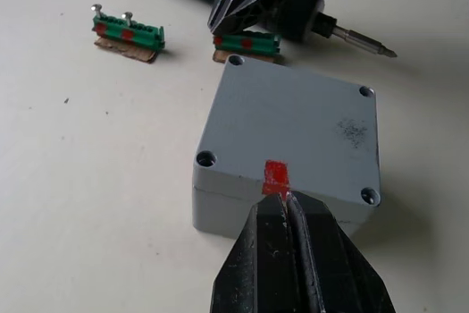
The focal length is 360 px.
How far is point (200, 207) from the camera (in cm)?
16.1
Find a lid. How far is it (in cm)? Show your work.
Pixel: (300, 131)
Edge pixels: (207, 120), (377, 159)
Apparent size = √((377 − 207)² + (159 − 120)²) = 174 px
Real size ≈ 7.5 cm
Distance from the camera = focal length × real size / apparent size = 360 × 7.5 / 174 = 15.5 cm
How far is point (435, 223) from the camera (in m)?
0.209
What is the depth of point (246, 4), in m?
0.224
